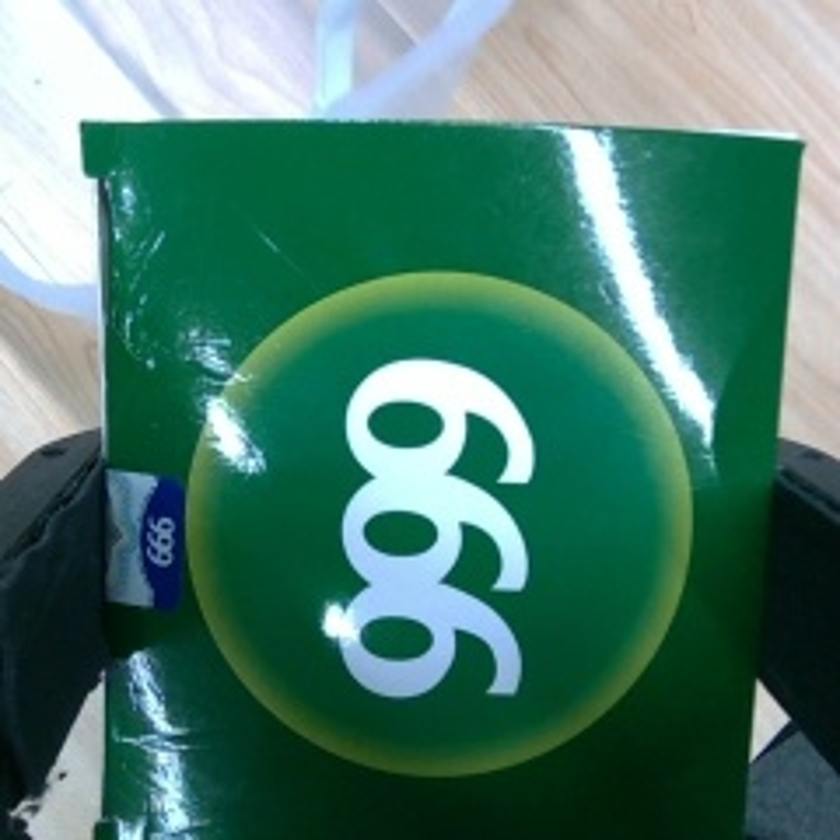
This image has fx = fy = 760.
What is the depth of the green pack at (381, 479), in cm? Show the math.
True size ≈ 7.1 cm
Endpoints: (125, 478), (773, 482)
Size in the image = √((773 - 125)² + (482 - 478)²) = 648 px
Distance from the camera = focal length · true size / size in the image = 760 · 7.1 / 648 = 8.3 cm
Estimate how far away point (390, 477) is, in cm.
8.2
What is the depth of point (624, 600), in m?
0.082
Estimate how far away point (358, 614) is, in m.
0.083
